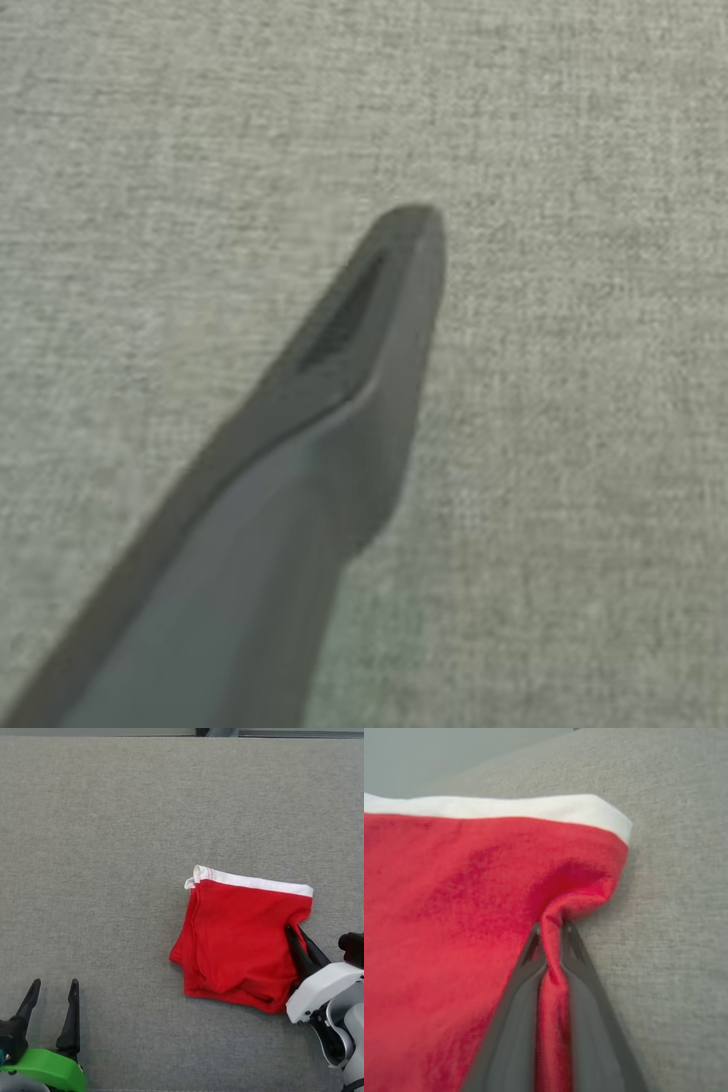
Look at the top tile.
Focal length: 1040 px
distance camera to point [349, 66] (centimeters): 15.8
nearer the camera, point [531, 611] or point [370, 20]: point [531, 611]
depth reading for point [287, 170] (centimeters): 15.1
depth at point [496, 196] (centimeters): 14.4
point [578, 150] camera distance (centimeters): 14.5
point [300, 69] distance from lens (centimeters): 15.9
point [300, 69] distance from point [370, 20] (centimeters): 1.4
